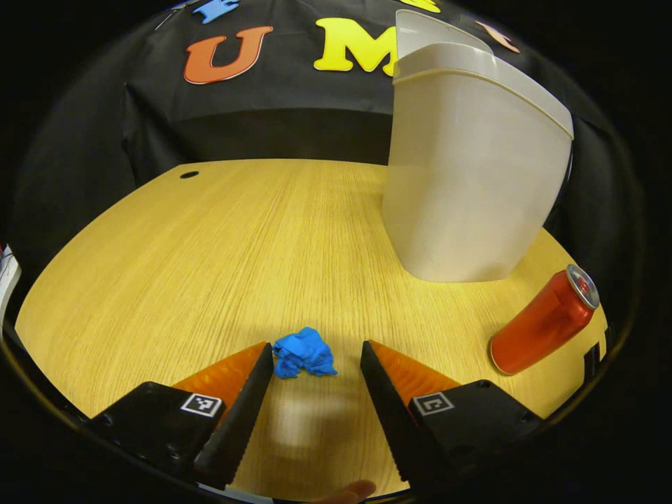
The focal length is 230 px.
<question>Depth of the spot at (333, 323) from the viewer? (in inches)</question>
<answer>around 7.0 inches</answer>
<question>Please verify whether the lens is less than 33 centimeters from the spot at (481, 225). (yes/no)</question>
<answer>yes</answer>
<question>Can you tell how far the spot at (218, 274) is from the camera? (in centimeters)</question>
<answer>around 20.5 centimeters</answer>
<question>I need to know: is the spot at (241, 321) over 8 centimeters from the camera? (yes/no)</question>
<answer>yes</answer>
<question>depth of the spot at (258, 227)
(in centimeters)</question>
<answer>around 28.0 centimeters</answer>
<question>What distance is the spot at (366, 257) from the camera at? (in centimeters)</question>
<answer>around 25.4 centimeters</answer>
